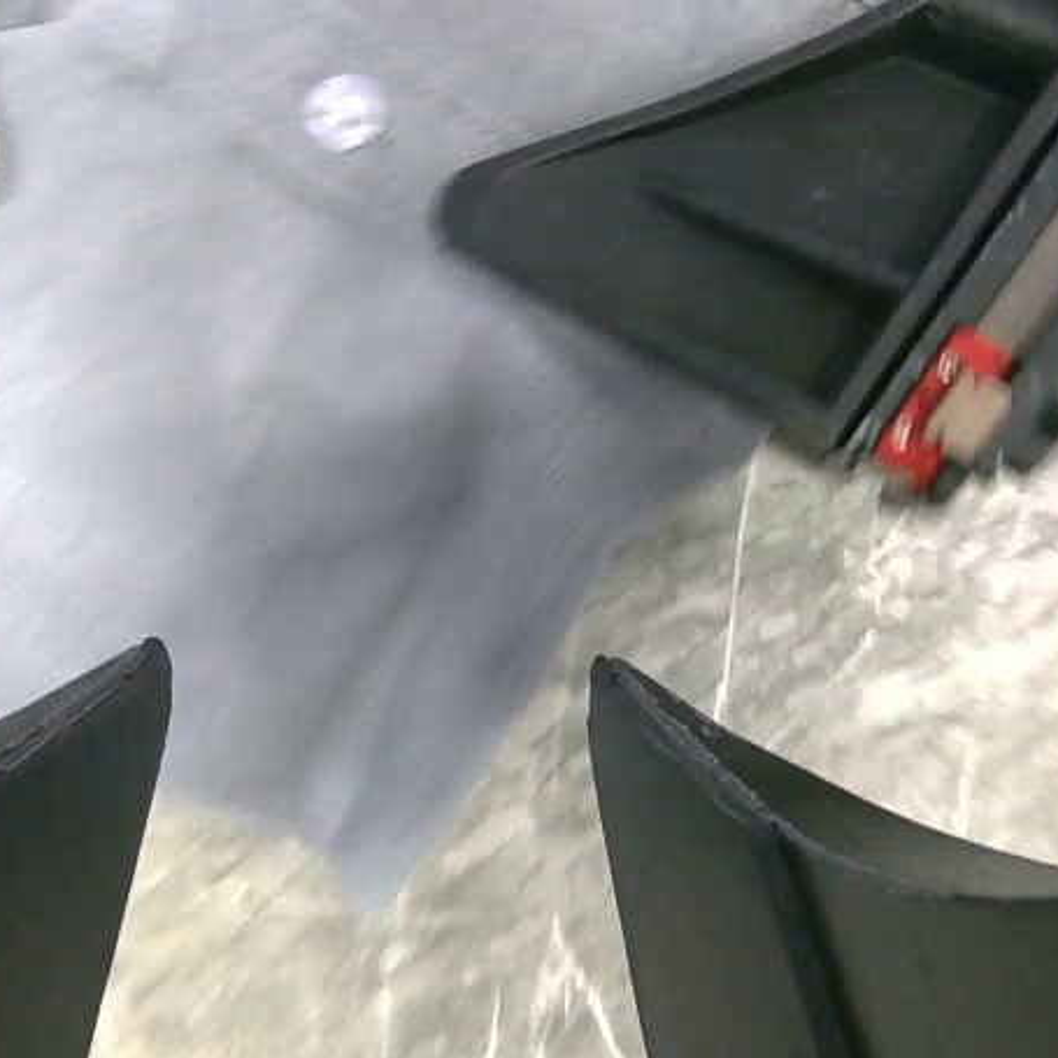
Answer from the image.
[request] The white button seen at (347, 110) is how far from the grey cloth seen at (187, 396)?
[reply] The vector from the grey cloth seen at (187, 396) to the white button seen at (347, 110) has a length of 6.4 cm.
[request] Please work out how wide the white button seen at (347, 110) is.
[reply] The span of the white button seen at (347, 110) from edge to edge is 1.6 cm.
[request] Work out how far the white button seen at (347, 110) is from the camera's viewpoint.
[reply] The distance between the lens and the white button seen at (347, 110) is 17.6 cm.
